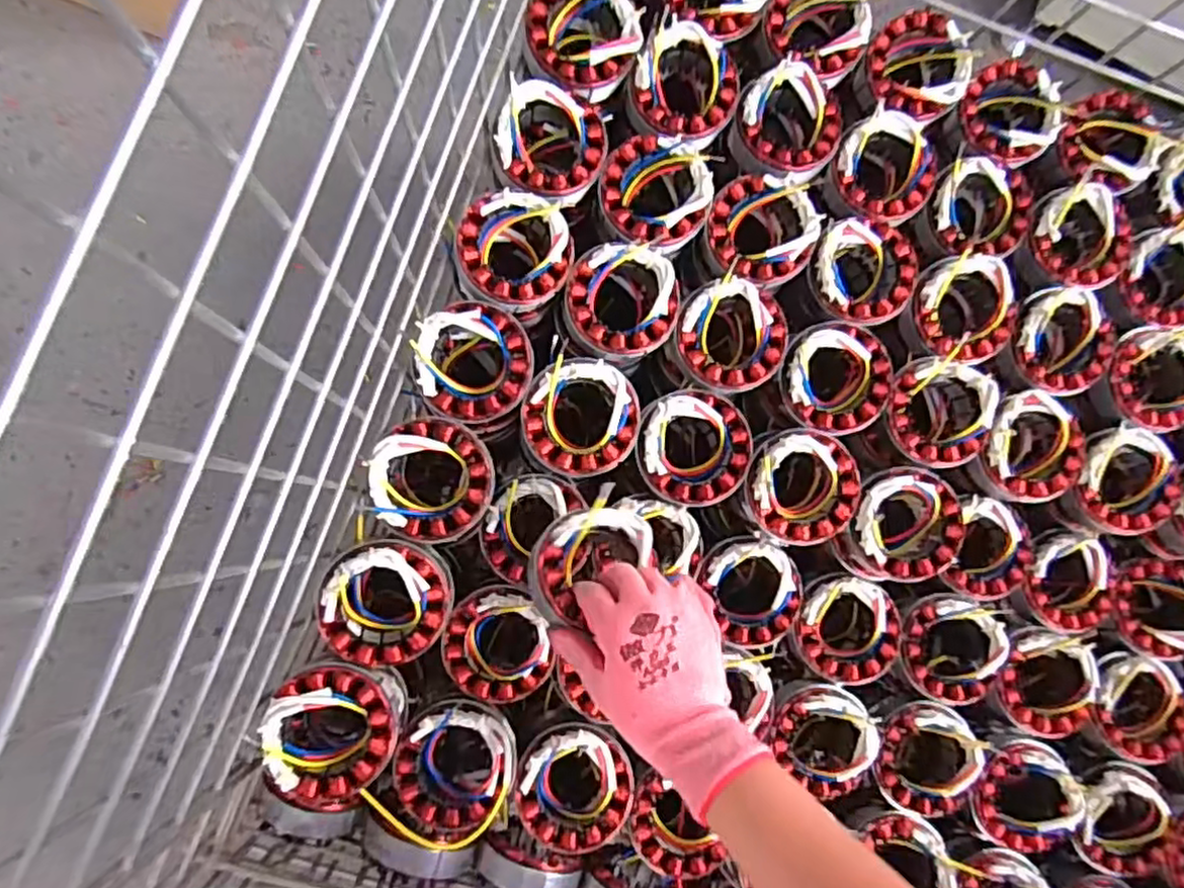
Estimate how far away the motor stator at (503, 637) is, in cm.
53.3
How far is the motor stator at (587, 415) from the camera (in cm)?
52.1
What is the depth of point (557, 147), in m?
0.507
